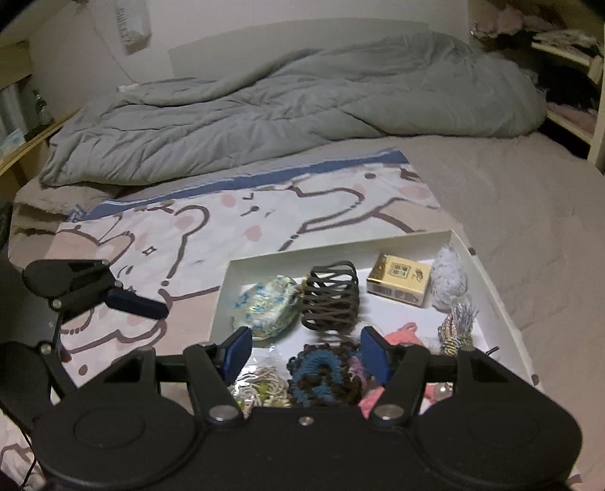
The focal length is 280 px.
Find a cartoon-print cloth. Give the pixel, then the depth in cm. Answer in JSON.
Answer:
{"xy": [197, 242], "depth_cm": 49.1}

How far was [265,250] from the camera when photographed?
0.453 metres

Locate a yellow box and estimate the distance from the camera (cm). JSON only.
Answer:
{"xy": [399, 280], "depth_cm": 33.3}

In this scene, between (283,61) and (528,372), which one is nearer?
(528,372)

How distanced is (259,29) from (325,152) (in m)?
0.754

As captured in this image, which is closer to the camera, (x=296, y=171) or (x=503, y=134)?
(x=296, y=171)

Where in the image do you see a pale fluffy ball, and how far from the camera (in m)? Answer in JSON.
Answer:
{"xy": [450, 280], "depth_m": 0.301}

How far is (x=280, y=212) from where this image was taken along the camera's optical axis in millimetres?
517

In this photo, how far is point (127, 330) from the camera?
1.193 feet

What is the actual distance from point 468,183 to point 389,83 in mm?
471

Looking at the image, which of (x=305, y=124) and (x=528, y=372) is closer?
(x=528, y=372)

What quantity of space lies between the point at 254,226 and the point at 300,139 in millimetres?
360

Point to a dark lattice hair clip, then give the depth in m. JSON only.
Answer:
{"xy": [333, 298], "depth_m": 0.309}

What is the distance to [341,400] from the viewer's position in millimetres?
222

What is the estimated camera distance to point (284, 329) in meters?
0.338

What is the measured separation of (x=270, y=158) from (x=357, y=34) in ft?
2.577

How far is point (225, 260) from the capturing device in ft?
1.486

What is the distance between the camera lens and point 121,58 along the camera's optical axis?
82.7 centimetres

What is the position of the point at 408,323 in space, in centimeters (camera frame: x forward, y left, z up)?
(31.0, -11.7, -7.2)

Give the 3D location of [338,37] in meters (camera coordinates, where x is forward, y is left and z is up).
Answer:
(0.916, -0.126, 0.963)

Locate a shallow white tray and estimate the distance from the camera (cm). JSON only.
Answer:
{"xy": [265, 264], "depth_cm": 38.3}

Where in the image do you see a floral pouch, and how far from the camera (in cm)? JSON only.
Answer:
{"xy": [265, 306], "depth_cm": 33.0}

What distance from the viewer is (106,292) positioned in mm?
178
